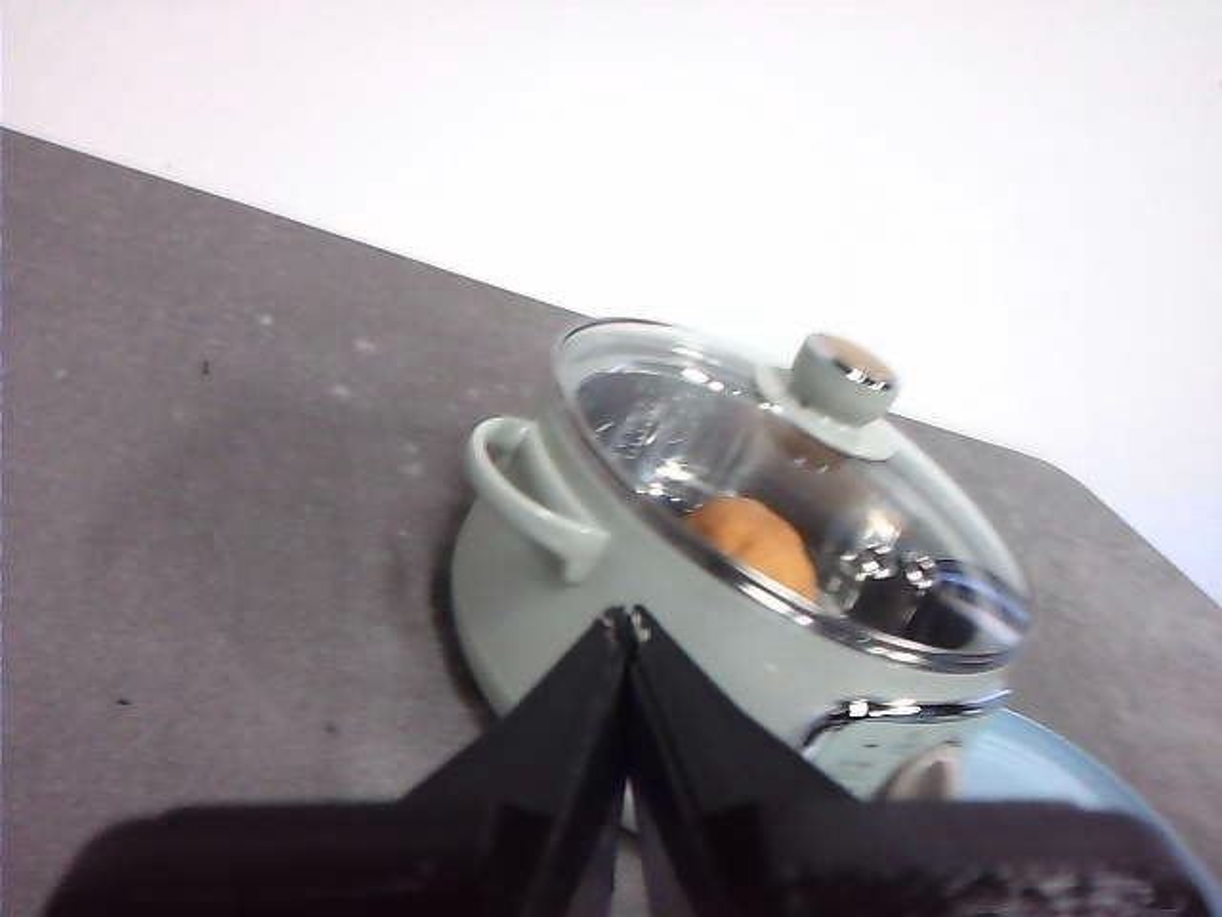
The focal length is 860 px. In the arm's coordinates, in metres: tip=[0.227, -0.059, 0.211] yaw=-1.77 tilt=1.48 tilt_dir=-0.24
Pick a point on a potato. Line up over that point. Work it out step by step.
Potato: at (755, 541)
Going straight down, the gripper lands: below the image
Gap right in the image ≈ 0.104 m
Gap up in the image ≈ 0.224 m
Image right, in the arm's axes = (cos(yaw), sin(yaw)) = (cos(-1.77), sin(-1.77)) = (-0.198, -0.980)
Image up, in the arm's axes = (-sin(yaw), cos(yaw)) = (0.980, -0.198)
Move = gap right * image right + gap up * image up = 0.104 * (-0.198, -0.980) + 0.224 * (0.980, -0.198) = (0.199, -0.146) m
New position = tip + move = (0.227, -0.059) + (0.199, -0.146) = (0.426, -0.205) m
Distance to move = sqrt(0.199^2 + (-0.146)^2) = 0.247 m
Lined up to begin with (within 0.02 m)? 0.247 >= 0.02, so no
